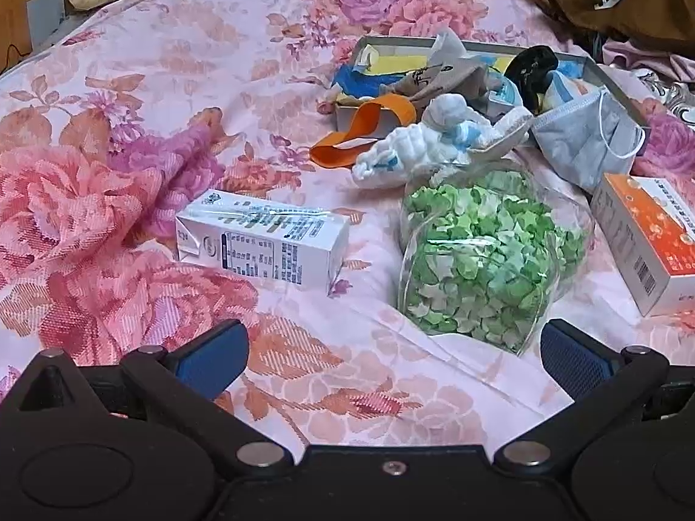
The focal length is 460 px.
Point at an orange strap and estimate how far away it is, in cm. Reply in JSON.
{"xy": [327, 153], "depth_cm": 40.7}
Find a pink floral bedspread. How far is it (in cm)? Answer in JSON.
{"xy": [40, 219], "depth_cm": 22.0}
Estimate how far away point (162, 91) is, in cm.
39.2
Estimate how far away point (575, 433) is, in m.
0.064
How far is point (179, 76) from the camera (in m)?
0.428
